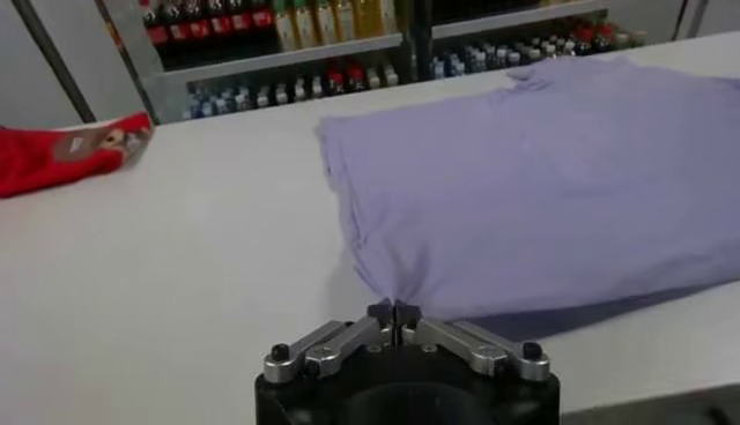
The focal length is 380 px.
> Find the depth of pixel column 202, row 211. I need it in inches. Answer in JSON.
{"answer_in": 17}
> Work out how far pixel column 251, row 88 is from the camera's viewpoint. I need it in inches. Answer in JSON.
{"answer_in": 59}
> How far back from the lens is pixel column 397, row 163? I need it in inches. Answer in JSON.
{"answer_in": 19}
> Estimate how far from the lens pixel column 156, row 377 is. I need it in inches. Answer in JSON.
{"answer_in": 11}
